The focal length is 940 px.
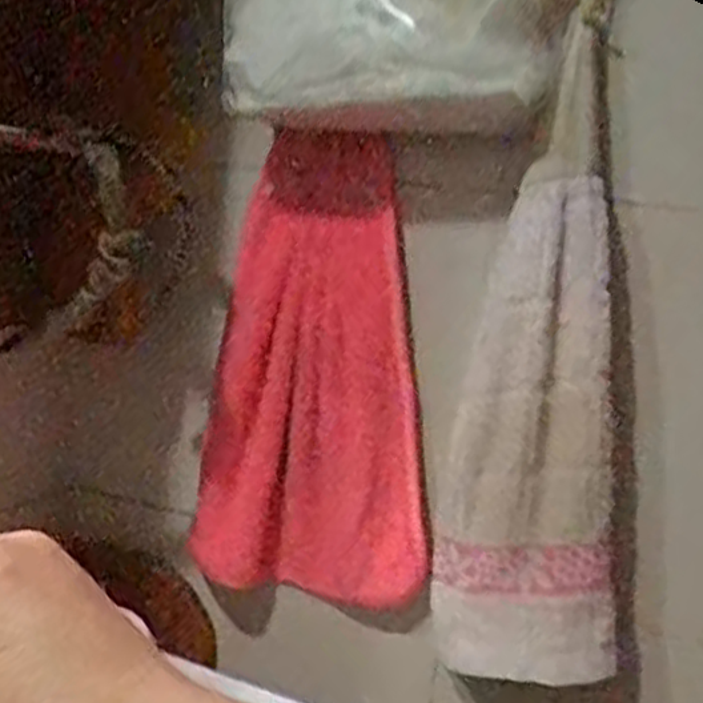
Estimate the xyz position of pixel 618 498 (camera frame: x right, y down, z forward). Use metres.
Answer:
(0.176, 0.097, 0.621)

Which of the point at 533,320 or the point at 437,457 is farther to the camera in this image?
the point at 437,457

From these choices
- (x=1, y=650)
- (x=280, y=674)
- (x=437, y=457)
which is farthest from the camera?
(x=280, y=674)

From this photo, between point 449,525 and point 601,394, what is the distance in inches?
5.61

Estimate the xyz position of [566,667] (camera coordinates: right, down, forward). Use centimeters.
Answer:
(14.6, 21.5, 63.6)

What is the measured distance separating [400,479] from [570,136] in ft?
0.878

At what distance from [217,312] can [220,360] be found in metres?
0.039

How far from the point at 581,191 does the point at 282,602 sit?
0.402 m

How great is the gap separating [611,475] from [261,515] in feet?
0.947

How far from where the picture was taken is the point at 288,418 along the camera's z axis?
72.9 cm

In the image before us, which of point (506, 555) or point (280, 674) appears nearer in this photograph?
point (506, 555)

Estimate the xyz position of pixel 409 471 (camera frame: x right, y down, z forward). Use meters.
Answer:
(0.042, 0.088, 0.685)

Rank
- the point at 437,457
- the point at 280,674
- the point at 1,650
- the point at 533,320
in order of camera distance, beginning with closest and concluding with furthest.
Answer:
the point at 1,650 → the point at 533,320 → the point at 437,457 → the point at 280,674

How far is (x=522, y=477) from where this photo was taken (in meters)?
0.628

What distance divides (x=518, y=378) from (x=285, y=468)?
0.219 m

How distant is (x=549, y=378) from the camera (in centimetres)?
61.1

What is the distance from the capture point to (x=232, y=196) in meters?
0.701

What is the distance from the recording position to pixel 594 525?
619mm

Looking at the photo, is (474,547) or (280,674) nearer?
(474,547)

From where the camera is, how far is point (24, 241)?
74.7 centimetres

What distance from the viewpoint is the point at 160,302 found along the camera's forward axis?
0.742 meters

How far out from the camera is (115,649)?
0.814 ft

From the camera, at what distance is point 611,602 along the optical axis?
0.630 m
